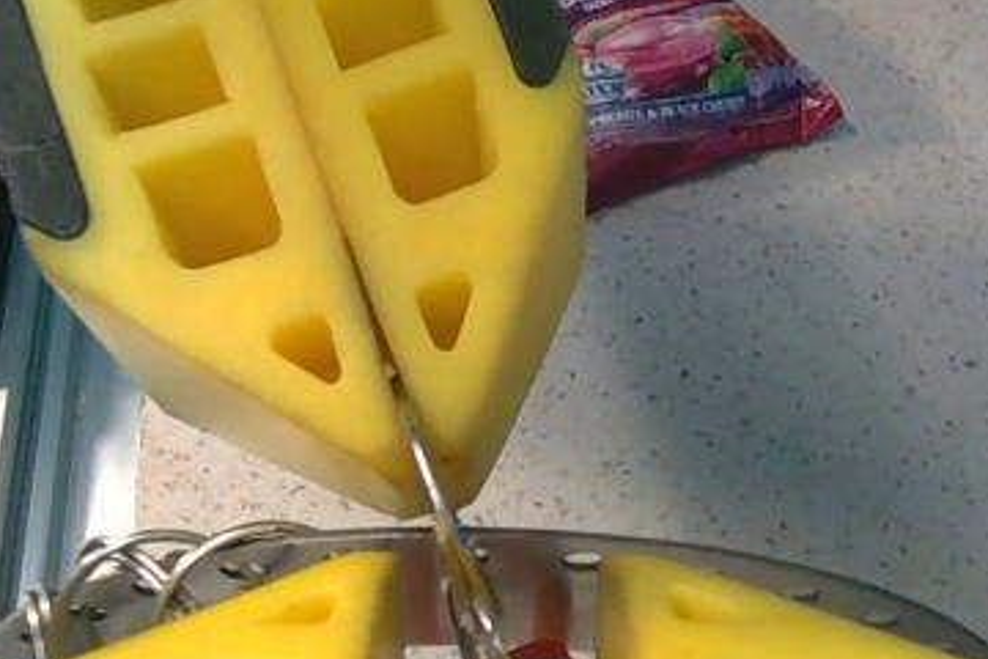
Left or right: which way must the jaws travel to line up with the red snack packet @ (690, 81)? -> Right.
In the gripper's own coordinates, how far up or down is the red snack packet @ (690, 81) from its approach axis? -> 8.0 cm down.
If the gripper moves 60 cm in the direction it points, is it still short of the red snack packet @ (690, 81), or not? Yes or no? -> No.
